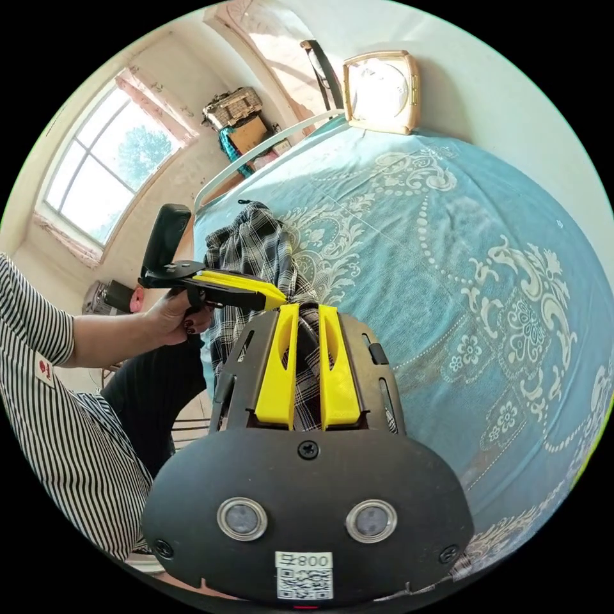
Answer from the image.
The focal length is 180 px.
how much farther is the surface at (393, 273) compared to the surface at (282, 412)
Roughly is fine.
18 cm
In terms of depth, which comes first from the camera: the surface at (258, 185) or the surface at (352, 361)?
the surface at (352, 361)
Which is nearer in depth, the surface at (240, 401) or the surface at (313, 180)?
the surface at (240, 401)
